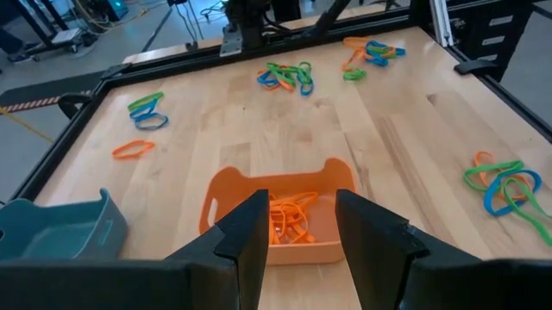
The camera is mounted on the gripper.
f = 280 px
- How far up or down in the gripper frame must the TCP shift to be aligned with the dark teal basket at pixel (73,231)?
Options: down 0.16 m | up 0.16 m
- down 0.16 m
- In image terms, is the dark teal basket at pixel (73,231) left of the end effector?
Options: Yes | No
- Yes
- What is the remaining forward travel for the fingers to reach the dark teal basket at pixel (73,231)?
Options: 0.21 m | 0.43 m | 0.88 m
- 0.21 m
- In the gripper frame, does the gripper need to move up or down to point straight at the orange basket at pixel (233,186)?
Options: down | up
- down
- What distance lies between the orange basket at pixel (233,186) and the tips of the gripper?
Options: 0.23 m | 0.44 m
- 0.23 m
